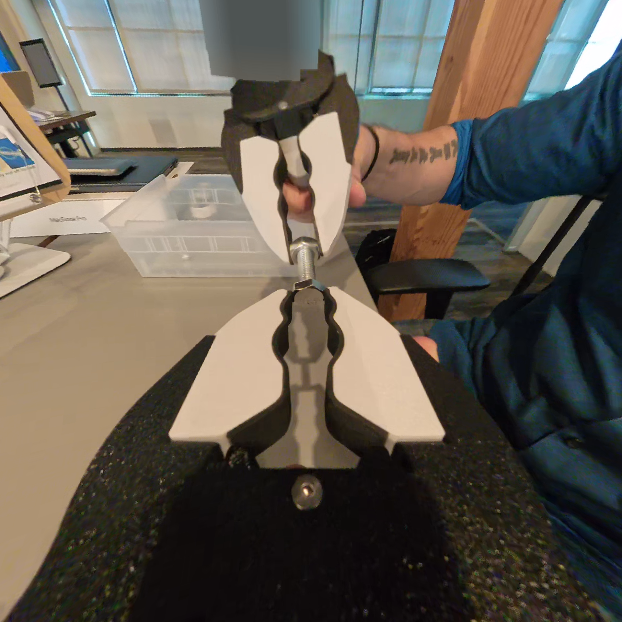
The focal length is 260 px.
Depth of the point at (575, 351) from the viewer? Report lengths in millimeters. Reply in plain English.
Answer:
The point at (575, 351) has a depth from the camera of 296 mm.
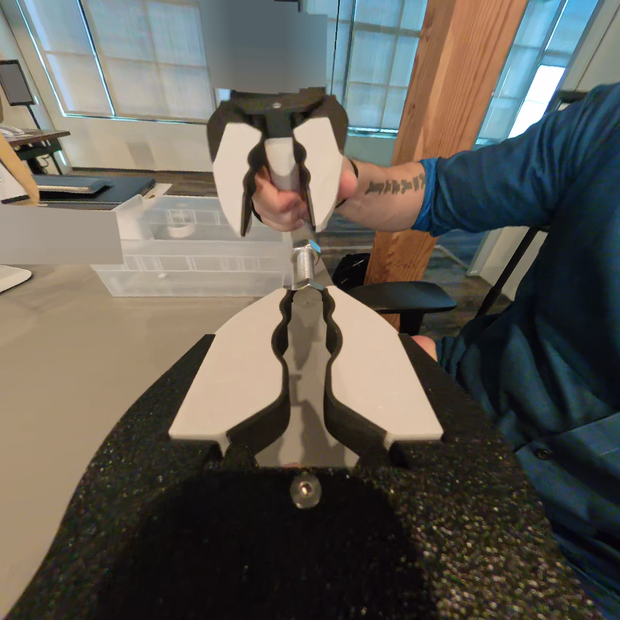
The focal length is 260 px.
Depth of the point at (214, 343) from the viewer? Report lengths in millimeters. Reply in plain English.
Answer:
The point at (214, 343) has a depth from the camera of 89 mm.
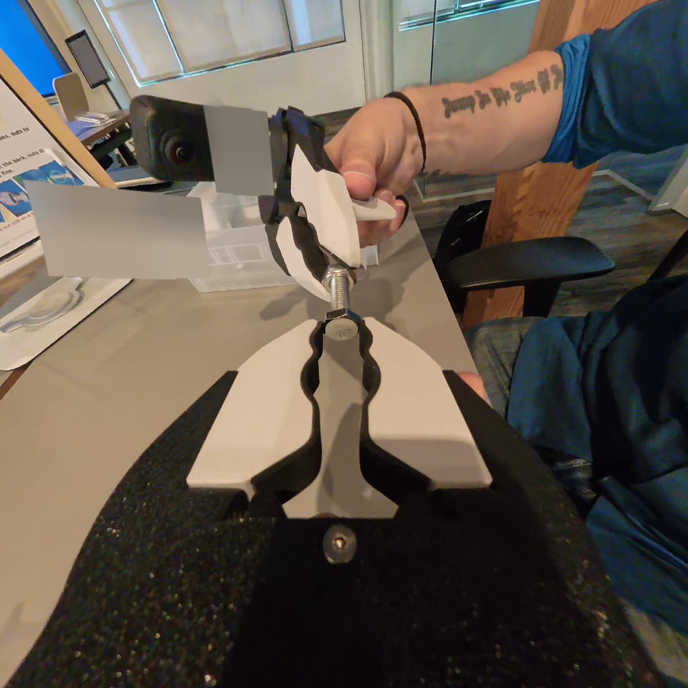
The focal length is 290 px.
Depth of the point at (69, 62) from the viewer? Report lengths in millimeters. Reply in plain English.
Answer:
The point at (69, 62) has a depth from the camera of 3279 mm.
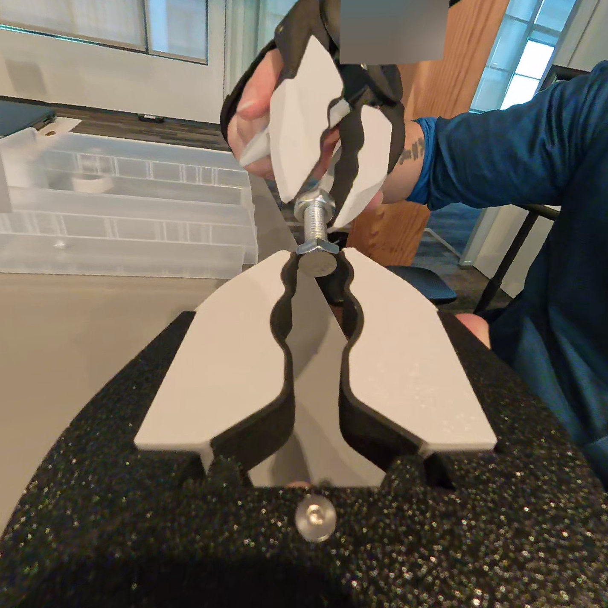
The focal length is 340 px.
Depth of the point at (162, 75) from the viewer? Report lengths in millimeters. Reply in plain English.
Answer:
The point at (162, 75) has a depth from the camera of 4095 mm.
